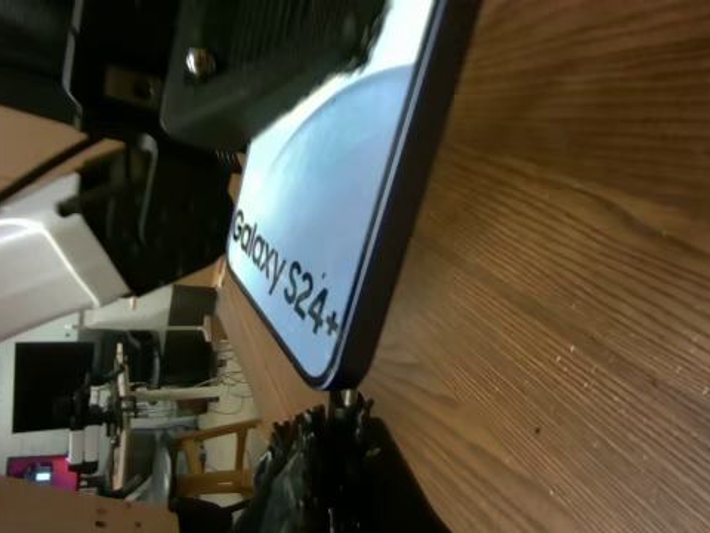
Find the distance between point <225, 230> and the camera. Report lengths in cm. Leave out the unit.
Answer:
23.3
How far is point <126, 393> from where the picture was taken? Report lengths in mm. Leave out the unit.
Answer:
2279
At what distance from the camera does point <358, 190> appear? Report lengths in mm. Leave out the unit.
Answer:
79
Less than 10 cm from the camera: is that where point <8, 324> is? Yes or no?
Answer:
no
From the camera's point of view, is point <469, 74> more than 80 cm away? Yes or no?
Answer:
no
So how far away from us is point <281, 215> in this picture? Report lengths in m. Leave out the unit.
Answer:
0.104
